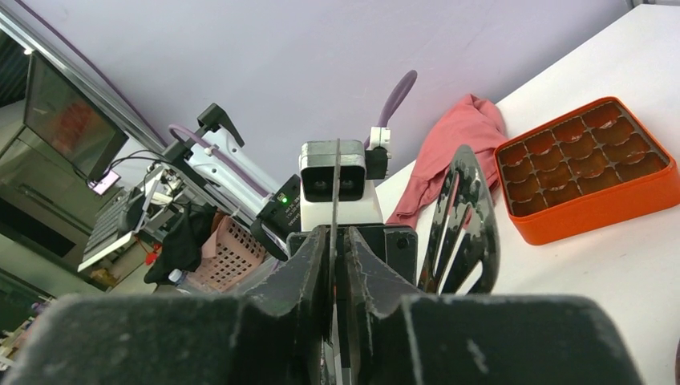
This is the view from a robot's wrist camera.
* **real distance point x=291, y=23 to point x=22, y=305:** 5.14 meters.
* **point x=22, y=305 range from camera:** 4.01 meters.
* **point x=291, y=23 distance from viewpoint:** 0.72 meters.
* **true distance point x=167, y=267 to point x=52, y=206:** 4.56 meters.
* **point x=637, y=176 depth value:** 0.40 meters.
